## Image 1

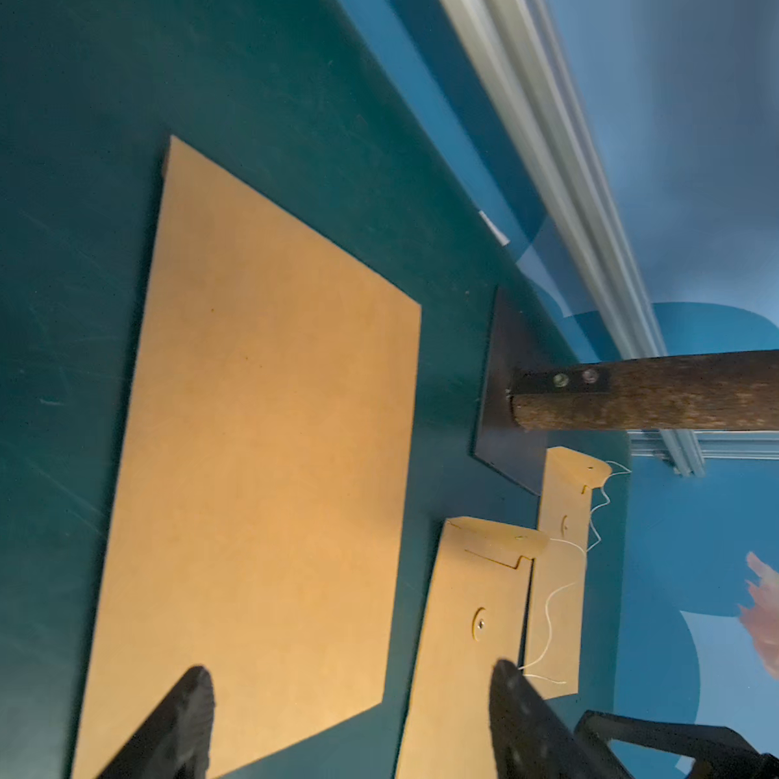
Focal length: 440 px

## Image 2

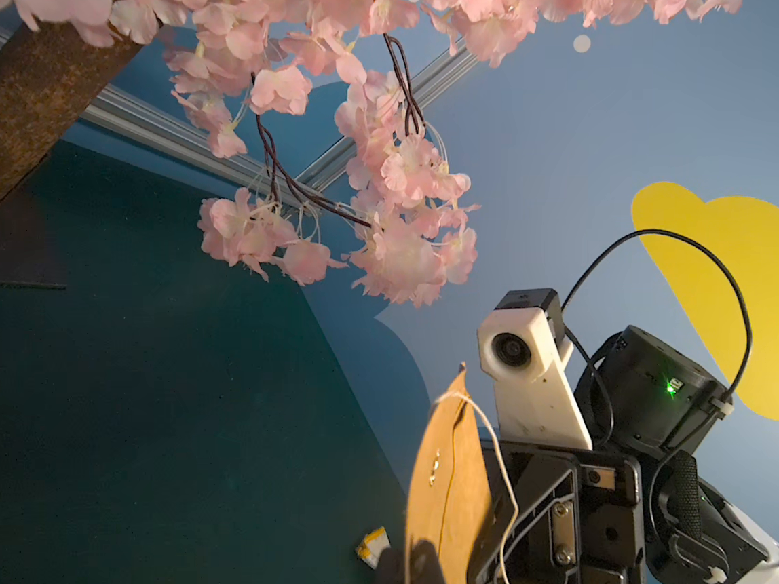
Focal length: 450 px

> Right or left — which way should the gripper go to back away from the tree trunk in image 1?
left
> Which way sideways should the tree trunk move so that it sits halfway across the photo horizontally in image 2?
right
